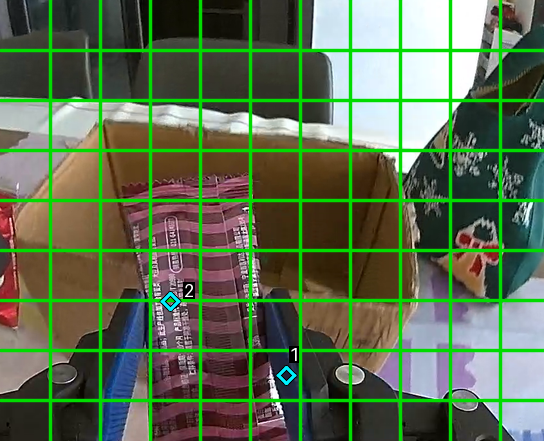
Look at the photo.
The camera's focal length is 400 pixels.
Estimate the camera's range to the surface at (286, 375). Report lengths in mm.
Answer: 87 mm
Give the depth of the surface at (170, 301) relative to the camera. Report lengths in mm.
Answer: 111 mm
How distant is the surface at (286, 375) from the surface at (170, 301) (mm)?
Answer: 43 mm
